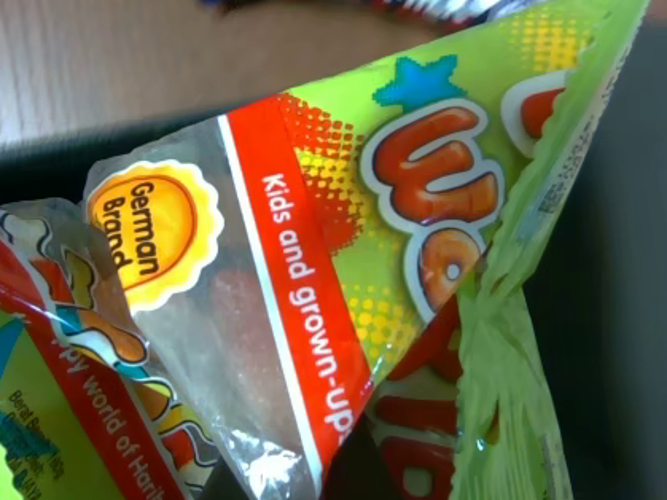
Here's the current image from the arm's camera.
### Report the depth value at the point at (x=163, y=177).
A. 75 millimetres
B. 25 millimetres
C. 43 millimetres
A

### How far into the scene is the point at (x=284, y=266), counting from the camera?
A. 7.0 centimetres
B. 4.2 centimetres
A

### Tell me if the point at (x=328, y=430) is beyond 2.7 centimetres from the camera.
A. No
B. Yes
B

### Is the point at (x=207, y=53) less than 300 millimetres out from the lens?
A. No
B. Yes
B

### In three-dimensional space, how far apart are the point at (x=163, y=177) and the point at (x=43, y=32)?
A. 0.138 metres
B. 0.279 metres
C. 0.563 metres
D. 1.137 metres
A

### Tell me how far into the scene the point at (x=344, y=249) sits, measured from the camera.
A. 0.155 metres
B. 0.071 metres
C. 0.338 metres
B

